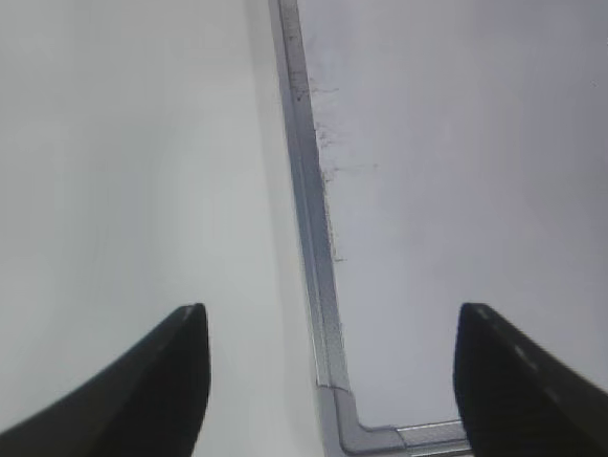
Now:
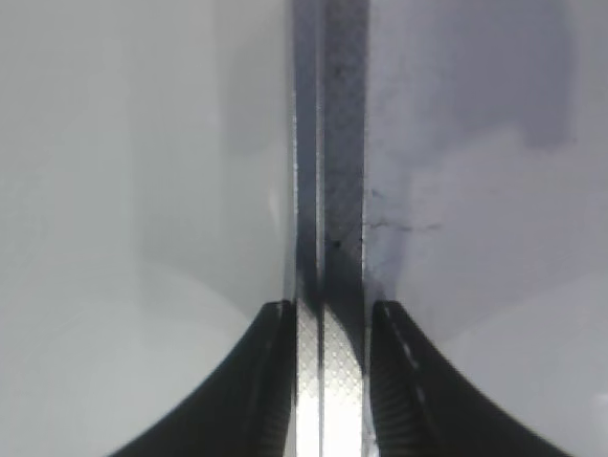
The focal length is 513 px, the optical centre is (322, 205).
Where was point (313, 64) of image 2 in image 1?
[282, 37]
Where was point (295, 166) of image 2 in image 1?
[280, 73]
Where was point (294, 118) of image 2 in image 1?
[278, 57]
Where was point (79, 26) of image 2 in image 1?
[202, 38]
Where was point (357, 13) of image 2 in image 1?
[296, 18]
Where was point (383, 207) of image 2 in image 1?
[315, 84]
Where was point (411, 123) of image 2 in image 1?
[321, 52]
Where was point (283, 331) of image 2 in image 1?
on the gripper
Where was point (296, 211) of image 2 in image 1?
[283, 90]
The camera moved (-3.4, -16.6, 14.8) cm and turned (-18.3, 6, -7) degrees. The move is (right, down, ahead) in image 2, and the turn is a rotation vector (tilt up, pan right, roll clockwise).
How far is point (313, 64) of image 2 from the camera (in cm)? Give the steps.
Same point in image 1: (282, 37)
Lens distortion: small
With the camera's turn undone = (282, 37) rotated by (18.3, -6, 7) degrees = (251, -186)
Disparity in y = -186 - 64 = -250 px
Pixels from centre = -186 - 205 = -391 px
Depth = (focal length × move down - pixels from centre × move ahead) / disparity = (513 × (-16.6) - (-391) × 14.8) / (-250) = (-8515.8 - (-5786.8)) / (-250) = -2729 / (-250) = 10.9 cm
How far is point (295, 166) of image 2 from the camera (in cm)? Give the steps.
Same point in image 1: (280, 73)
Lens distortion: small
With the camera's turn undone = (280, 73) rotated by (18.3, -6, 7) degrees = (245, -137)
Disparity in y = -137 - 166 = -303 px
Pixels from centre = -137 - 205 = -342 px
Depth = (focal length × move down - pixels from centre × move ahead) / disparity = (513 × (-16.6) - (-342) × 14.8) / (-303) = (-8515.8 - (-5061.6)) / (-303) = -3454.2 / (-303) = 11.4 cm
